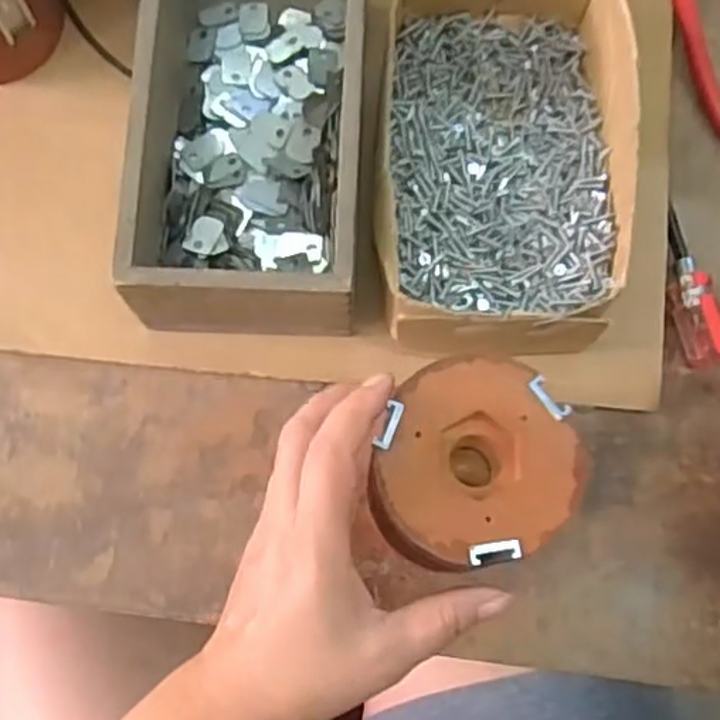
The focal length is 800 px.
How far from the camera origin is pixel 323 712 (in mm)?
272

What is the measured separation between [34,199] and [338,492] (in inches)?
9.69

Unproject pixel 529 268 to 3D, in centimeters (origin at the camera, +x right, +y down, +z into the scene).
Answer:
(7.8, -4.0, 37.3)

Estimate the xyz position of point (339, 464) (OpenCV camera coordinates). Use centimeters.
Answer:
(-0.8, 3.8, 28.0)

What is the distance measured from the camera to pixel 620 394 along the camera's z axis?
15.22 inches

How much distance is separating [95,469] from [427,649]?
195 mm

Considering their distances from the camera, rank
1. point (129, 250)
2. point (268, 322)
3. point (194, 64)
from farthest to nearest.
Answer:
point (194, 64)
point (268, 322)
point (129, 250)

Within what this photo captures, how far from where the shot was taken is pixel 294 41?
0.427 meters

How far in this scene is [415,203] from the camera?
1.263 feet

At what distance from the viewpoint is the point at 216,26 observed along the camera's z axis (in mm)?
432

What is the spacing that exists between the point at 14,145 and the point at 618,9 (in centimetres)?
30.4

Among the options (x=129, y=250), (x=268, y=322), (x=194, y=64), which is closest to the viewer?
(x=129, y=250)

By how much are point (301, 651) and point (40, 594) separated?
166 millimetres

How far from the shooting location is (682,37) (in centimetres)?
44.3

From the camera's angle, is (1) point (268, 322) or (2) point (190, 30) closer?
(1) point (268, 322)

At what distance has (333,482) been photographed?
279mm

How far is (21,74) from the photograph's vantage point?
1.413ft

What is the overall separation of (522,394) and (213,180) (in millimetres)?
190

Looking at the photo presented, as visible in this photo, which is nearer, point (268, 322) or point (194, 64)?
point (268, 322)

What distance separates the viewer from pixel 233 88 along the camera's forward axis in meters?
0.416

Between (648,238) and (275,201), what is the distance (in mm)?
189

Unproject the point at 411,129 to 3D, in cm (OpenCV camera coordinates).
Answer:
(2.5, -10.9, 40.2)
